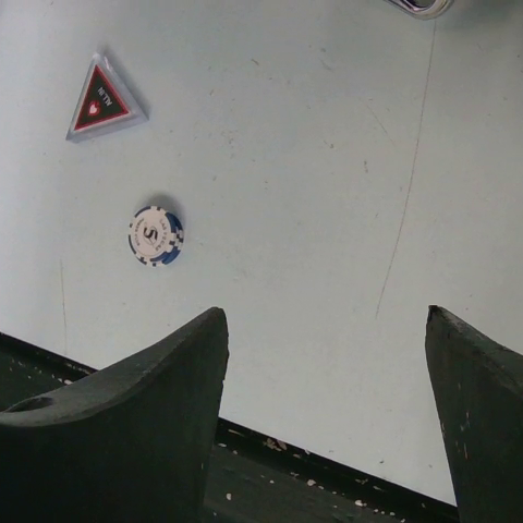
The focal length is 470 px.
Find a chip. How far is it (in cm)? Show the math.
Position in the image: (155, 229)
Edges: (156, 206), (156, 266)
Size in pixels = 266 − 206 = 60 px
Actual size ≈ 4.3 cm
Distance = focal length × actual size ÷ size in pixels = 470 × 4.3 ÷ 60 = 33.7 cm
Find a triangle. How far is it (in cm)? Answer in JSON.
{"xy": [107, 113], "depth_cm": 35.1}
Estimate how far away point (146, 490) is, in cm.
8.2
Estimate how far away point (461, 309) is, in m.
0.272
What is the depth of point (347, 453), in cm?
29.1
